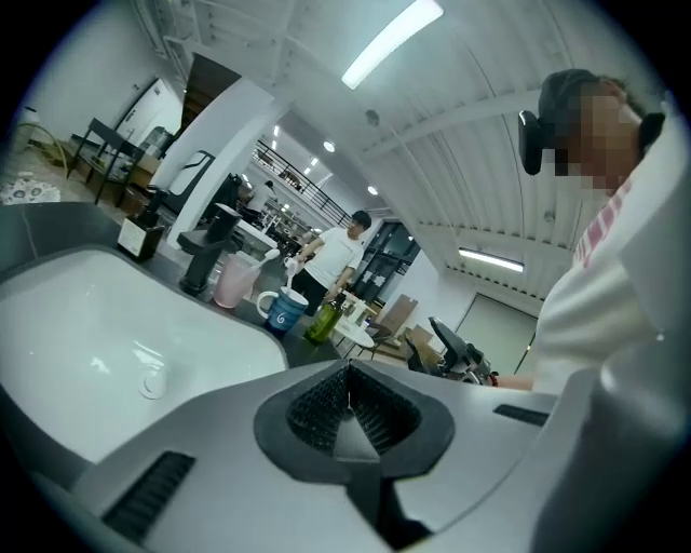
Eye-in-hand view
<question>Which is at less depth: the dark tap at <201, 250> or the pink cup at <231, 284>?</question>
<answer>the dark tap</answer>
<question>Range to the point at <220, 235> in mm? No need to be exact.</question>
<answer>roughly 256 mm</answer>
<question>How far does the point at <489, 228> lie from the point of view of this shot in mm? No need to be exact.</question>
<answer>roughly 1958 mm</answer>
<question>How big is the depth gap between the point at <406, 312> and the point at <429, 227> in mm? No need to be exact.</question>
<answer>roughly 1342 mm</answer>
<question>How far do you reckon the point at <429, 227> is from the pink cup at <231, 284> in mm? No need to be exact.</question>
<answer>roughly 3475 mm</answer>
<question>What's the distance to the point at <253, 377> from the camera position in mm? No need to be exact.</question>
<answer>roughly 192 mm</answer>
